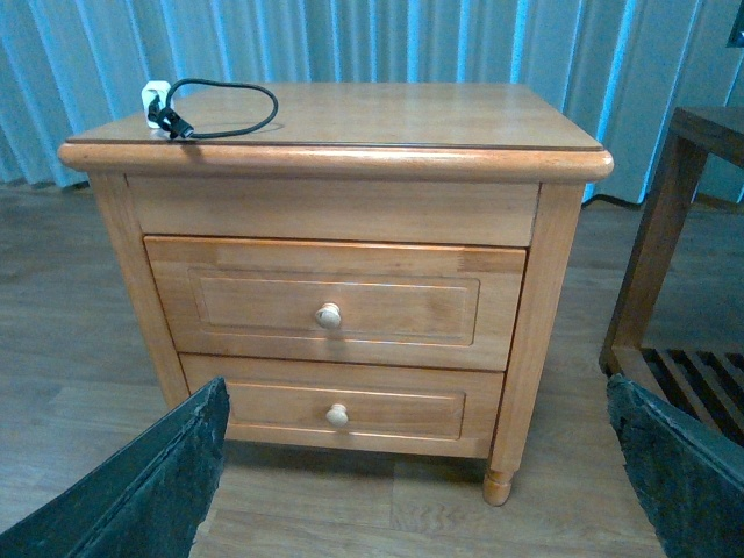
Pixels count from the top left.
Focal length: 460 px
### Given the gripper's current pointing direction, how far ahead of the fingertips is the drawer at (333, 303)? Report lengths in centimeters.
For the fingertips to be even with the drawer at (333, 303), the arm must advance 32.8 centimetres.

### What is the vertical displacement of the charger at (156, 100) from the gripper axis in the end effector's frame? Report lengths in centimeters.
The tool-frame vertical offset from the gripper line to the charger at (156, 100) comes out to 0.8 centimetres up.

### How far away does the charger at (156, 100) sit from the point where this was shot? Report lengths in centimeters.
From the lens, the charger at (156, 100) is about 40.3 centimetres away.

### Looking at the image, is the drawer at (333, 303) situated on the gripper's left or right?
For alignment with the drawer at (333, 303), the direction of travel is left.

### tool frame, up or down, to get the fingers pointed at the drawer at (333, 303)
To aim directly at the drawer at (333, 303), the end effector must shift, in its own frame, down.

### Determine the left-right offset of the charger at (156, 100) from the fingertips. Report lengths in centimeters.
The side offset from the fingertips to the charger at (156, 100) works out to 19.9 centimetres left.

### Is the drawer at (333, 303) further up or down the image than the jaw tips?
In the image, the drawer at (333, 303) appears further up.

